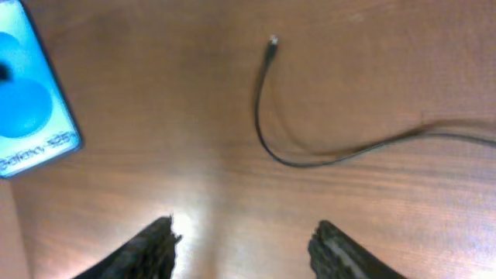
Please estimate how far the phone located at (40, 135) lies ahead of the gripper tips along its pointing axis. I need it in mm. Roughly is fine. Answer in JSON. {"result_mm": 127}
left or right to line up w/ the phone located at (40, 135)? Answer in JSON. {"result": "left"}
